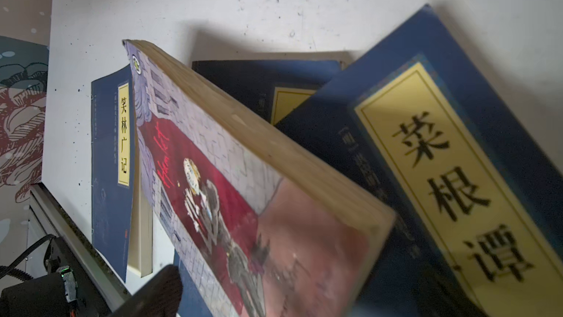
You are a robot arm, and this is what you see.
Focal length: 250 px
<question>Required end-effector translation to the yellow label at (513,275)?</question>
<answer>right 67 millimetres / up 17 millimetres / back 13 millimetres</answer>
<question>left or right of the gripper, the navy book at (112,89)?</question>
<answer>left</answer>
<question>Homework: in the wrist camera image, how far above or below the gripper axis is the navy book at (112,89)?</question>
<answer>up 11 millimetres</answer>
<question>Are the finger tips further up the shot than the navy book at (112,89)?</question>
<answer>no</answer>
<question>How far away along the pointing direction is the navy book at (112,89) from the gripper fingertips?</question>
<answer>193 millimetres</answer>
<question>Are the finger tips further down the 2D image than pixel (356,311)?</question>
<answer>no</answer>
